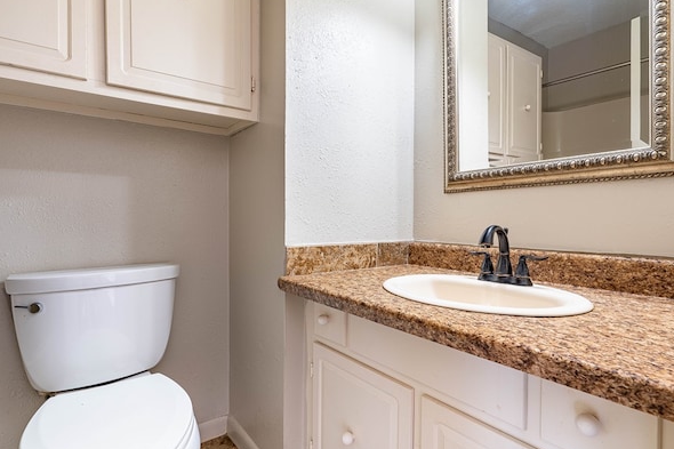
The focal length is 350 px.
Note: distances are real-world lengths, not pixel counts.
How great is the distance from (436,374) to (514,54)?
3.39 ft

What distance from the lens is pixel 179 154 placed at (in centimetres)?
141

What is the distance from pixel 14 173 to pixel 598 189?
5.67 ft

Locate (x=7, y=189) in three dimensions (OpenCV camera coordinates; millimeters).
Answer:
(-1038, -111, 1111)

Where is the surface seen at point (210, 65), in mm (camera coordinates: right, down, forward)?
(-416, -523, 1167)

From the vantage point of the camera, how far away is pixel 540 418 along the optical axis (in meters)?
0.57

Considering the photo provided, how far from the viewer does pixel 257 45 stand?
124cm

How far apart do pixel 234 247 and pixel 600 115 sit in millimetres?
1298

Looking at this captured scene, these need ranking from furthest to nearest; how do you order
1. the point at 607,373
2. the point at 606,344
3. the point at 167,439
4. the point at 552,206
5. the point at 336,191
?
the point at 336,191
the point at 552,206
the point at 167,439
the point at 606,344
the point at 607,373

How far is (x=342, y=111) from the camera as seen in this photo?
122 centimetres

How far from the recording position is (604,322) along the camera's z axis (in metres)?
0.61

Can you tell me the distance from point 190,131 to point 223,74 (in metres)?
0.34

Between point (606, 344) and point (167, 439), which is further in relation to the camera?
point (167, 439)

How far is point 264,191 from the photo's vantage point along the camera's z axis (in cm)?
121

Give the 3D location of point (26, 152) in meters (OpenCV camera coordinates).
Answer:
(-1.00, -0.23, 1.14)

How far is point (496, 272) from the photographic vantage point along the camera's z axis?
960mm

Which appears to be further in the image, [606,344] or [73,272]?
[73,272]

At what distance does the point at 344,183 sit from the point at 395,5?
74 cm

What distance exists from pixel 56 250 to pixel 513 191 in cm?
151

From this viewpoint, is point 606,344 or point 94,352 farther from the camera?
point 94,352

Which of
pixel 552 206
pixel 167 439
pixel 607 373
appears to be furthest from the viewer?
pixel 552 206

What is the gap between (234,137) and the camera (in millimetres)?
1459

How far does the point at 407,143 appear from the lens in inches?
55.3
